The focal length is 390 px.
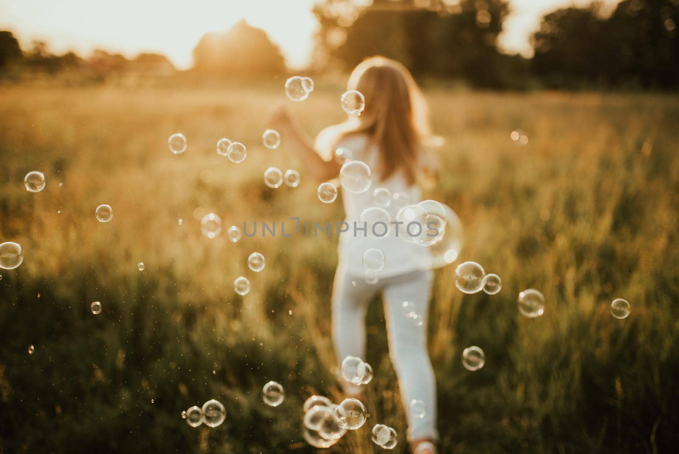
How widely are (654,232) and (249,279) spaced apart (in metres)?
3.86

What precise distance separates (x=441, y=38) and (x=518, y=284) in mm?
38025

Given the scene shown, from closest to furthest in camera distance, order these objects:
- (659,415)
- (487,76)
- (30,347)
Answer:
(659,415), (30,347), (487,76)

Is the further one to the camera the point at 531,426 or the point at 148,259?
the point at 148,259

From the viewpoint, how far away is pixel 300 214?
15.8 feet

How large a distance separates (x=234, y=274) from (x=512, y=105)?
471 inches

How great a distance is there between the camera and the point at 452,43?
37.1 m

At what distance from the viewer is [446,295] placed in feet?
9.91

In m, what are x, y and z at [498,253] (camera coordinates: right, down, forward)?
(1.50, 0.25, 3.71)

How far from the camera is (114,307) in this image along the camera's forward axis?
2873mm

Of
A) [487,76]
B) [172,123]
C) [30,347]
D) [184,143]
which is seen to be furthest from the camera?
[487,76]

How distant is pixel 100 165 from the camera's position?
5.95 metres

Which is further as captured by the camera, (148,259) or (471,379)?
(148,259)

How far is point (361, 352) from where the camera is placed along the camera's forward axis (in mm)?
2314

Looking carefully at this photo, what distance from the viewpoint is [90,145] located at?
22.1 ft

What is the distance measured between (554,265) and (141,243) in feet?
12.0

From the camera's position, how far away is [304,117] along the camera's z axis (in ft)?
33.8

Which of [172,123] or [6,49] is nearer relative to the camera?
[6,49]

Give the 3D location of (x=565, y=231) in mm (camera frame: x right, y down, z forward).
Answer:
(2197, 39, 3818)

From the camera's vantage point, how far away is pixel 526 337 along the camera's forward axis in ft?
8.43

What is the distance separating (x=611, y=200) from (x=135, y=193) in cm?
556

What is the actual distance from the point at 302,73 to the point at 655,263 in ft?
109

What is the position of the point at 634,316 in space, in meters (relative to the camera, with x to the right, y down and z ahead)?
(1.98, 0.60, 2.63)
